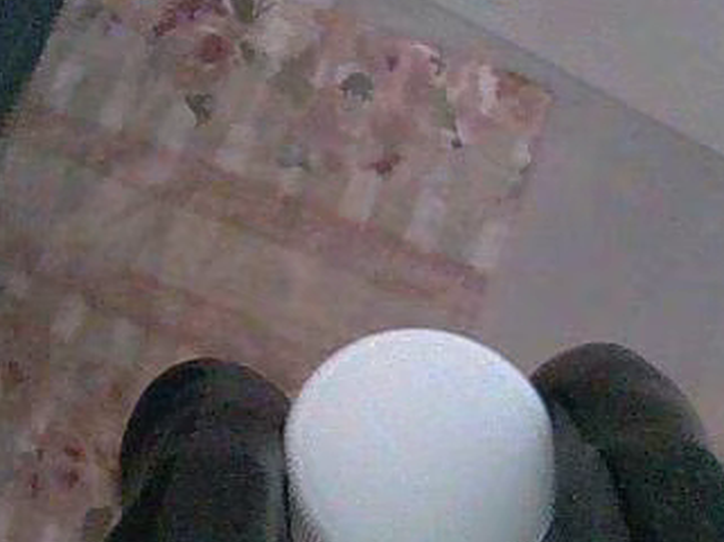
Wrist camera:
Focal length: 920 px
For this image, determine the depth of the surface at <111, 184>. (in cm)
73.8 cm
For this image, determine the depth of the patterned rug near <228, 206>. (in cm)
71.6 cm
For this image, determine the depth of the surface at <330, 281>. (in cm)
69.4 cm
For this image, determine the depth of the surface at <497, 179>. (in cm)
67.3 cm
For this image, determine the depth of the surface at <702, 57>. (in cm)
53.6 cm
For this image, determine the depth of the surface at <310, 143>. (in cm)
70.6 cm
